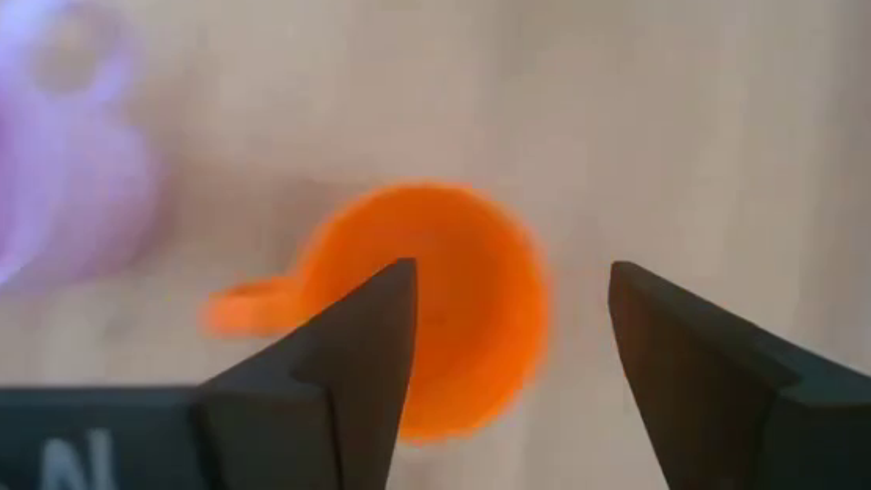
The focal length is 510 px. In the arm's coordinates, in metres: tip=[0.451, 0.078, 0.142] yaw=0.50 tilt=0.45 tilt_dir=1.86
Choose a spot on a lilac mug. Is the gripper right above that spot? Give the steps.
Lilac mug: at (61, 167)
Where the gripper would land: (488, 278)
Offset right in the image ≈ -0.144 m
Offset up in the image ≈ 0.037 m
Image right, in the arm's axes = (cos(yaw), sin(yaw)) = (cos(0.50), sin(0.50)) = (0.878, 0.479)
Image up, in the arm's axes = (-sin(yaw), cos(yaw)) = (-0.479, 0.878)
Move = offset right × image right + offset up × image up = -0.144 × (0.878, 0.479) + 0.037 × (-0.479, 0.878) = (-0.144, -0.036) m
New position = tip + move = (0.451, 0.078) + (-0.144, -0.036) = (0.307, 0.042) m
Distance to move = √((-0.144)² + (-0.036)²) = 0.148 m
Lined up (within 0.02 m)? 0.148 ≥ 0.02, so no
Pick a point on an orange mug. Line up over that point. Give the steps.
Orange mug: at (432, 223)
Where the gripper would land: (488, 278)
Offset right in the image ≈ -0.019 m
Offset up in the image ≈ 0.018 m
Image right, in the arm's axes = (cos(yaw), sin(yaw)) = (cos(0.50), sin(0.50)) = (0.878, 0.479)
Image up, in the arm's axes = (-sin(yaw), cos(yaw)) = (-0.479, 0.878)
Move = offset right × image right + offset up × image up = -0.019 × (0.878, 0.479) + 0.018 × (-0.479, 0.878) = (-0.025, 0.007) m
New position = tip + move = (0.451, 0.078) + (-0.025, 0.007) = (0.426, 0.085) m
Distance to move = √((-0.025)² + 0.007²) = 0.026 m
Lined up to begin with (within 0.02 m)? 0.026 ≥ 0.02, so no
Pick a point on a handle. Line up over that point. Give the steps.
Handle: at (41, 0)
Where the gripper would land: (488, 278)
Offset right in the image ≈ -0.190 m
Offset up in the image ≈ 0.119 m
Image right, in the arm's axes = (cos(yaw), sin(yaw)) = (cos(0.50), sin(0.50)) = (0.878, 0.479)
Image up, in the arm's axes = (-sin(yaw), cos(yaw)) = (-0.479, 0.878)
Move = offset right × image right + offset up × image up = -0.190 × (0.878, 0.479) + 0.119 × (-0.479, 0.878) = (-0.224, 0.013) m
New position = tip + move = (0.451, 0.078) + (-0.224, 0.013) = (0.227, 0.091) m
Distance to move = √((-0.224)² + 0.013²) = 0.224 m
Lined up to begin with (within 0.02 m)? 0.224 ≥ 0.02, so no
